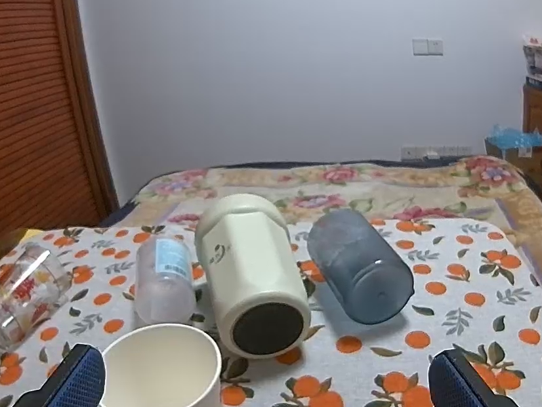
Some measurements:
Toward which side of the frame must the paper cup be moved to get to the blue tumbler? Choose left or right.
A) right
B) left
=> A
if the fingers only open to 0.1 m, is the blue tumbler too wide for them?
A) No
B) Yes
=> A
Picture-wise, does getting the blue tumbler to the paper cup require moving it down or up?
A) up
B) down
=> B
